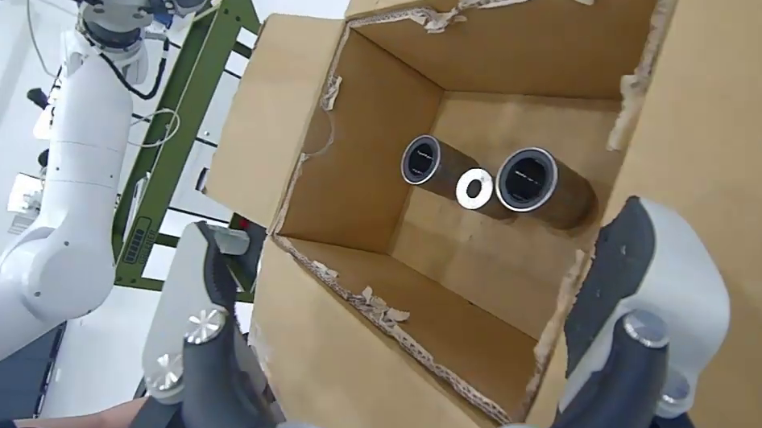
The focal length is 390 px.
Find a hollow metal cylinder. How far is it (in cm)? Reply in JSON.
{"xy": [437, 158], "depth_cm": 36.3}
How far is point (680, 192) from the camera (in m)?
0.14
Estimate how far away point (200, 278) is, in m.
0.10
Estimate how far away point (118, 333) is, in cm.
312.8
